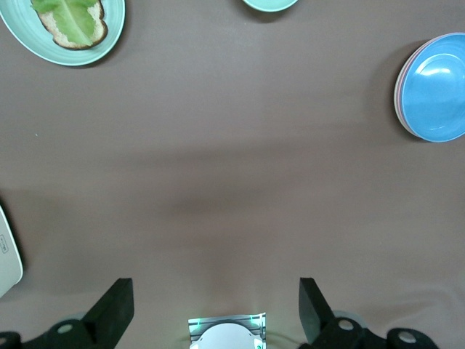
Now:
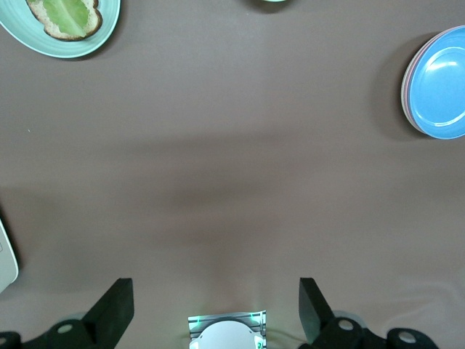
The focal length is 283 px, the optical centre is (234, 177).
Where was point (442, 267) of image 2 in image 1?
[441, 270]
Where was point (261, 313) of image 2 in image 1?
[260, 316]
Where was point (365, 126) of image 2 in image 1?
[360, 130]
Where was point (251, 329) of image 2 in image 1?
[251, 332]
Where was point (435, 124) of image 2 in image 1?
[428, 128]
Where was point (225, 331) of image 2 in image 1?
[225, 333]
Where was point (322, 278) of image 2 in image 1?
[322, 278]
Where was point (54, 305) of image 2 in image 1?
[56, 306]
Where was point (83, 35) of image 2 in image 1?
[90, 44]
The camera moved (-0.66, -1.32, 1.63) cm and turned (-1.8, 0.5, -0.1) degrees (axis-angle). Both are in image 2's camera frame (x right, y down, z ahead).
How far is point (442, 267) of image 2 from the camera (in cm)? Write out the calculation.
In image 1: (441, 270)
Lens distortion: small
Without the rotation = (441, 270) rotated by (1.8, -0.5, 0.1) degrees = (435, 260)
Shift in x = 435 - 442 = -7 px, too small to triangulate
Depth ≈ 70.5 cm
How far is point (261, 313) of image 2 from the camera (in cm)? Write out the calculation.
In image 1: (260, 316)
Lens distortion: small
Without the rotation = (260, 316) rotated by (1.8, -0.5, 0.1) degrees = (257, 305)
Shift in y = 305 - 313 = -8 px, too small to triangulate
Depth ≈ 70.6 cm
